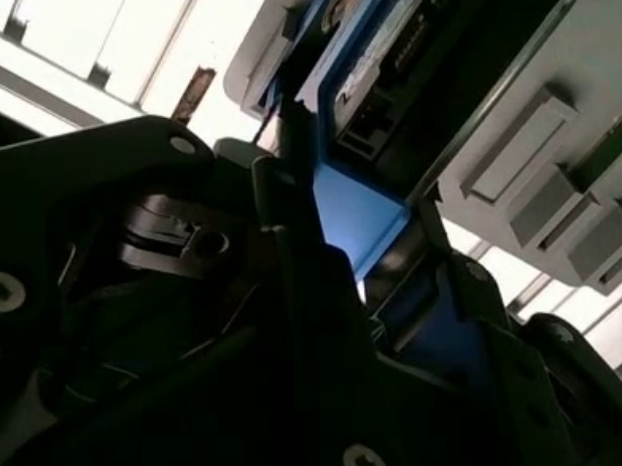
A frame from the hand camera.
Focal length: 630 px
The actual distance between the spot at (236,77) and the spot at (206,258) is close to 173 millimeters.
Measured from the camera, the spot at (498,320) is 108 millimeters away.
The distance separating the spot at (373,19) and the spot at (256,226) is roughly 58 millimeters.
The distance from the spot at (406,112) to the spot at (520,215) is 190 millimeters.
